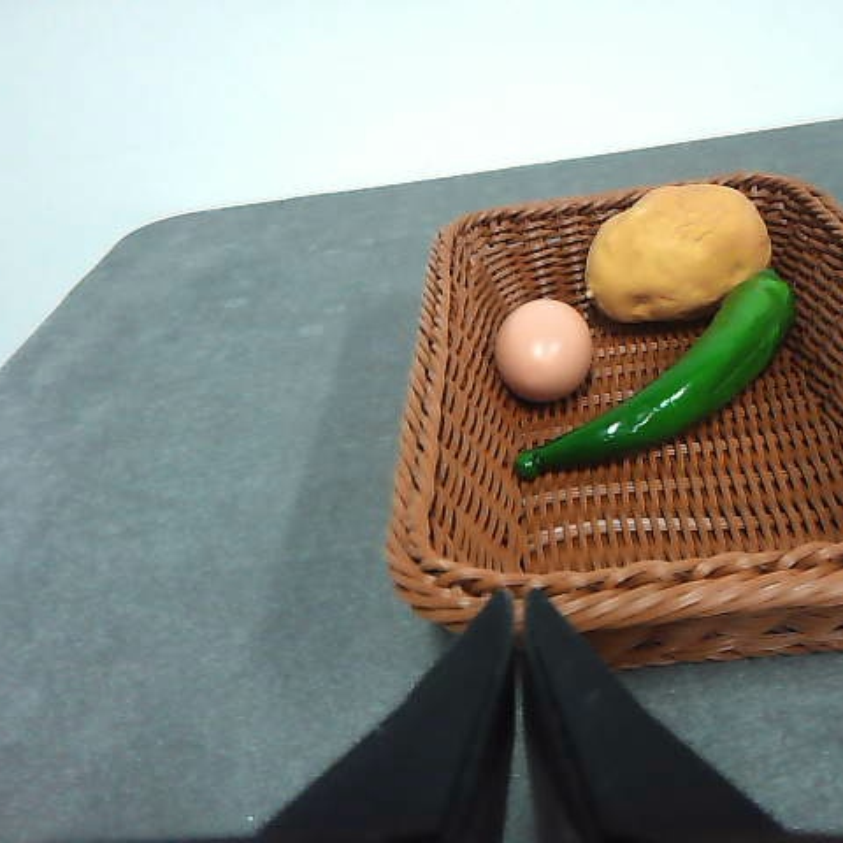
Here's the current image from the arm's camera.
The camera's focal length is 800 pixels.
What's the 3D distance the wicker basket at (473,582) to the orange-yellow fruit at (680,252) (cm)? 21.8 cm
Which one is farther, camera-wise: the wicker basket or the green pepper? the green pepper
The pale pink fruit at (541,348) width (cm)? 4.1 cm
